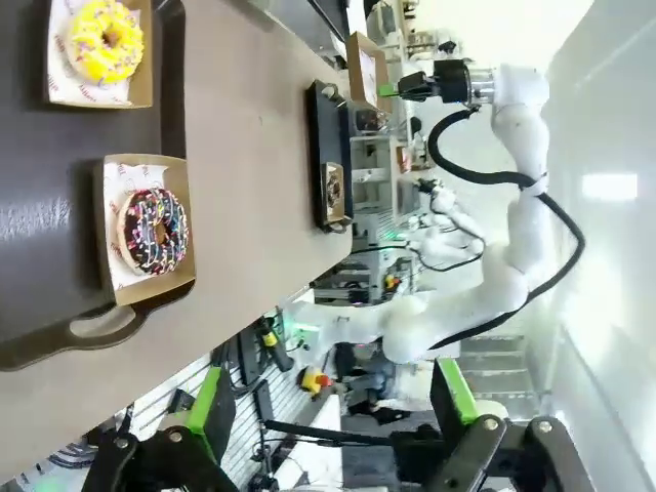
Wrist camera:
Estimate the camera's range to point (352, 282).
About 9.0 ft.
What's nearer the camera in this picture, point (567, 372) or point (203, 209)?
Point (203, 209).
From the viewpoint of this shot, is point (388, 338) under 5 ft away?
Yes.
Does the camera see point (509, 33) from a shorter distance than point (607, 65)?
No.
From the camera, how far is point (615, 314)?
About 8.0 ft.
Judging from the image, how far is point (567, 372) from point (352, 282)?
About 9.2 ft.
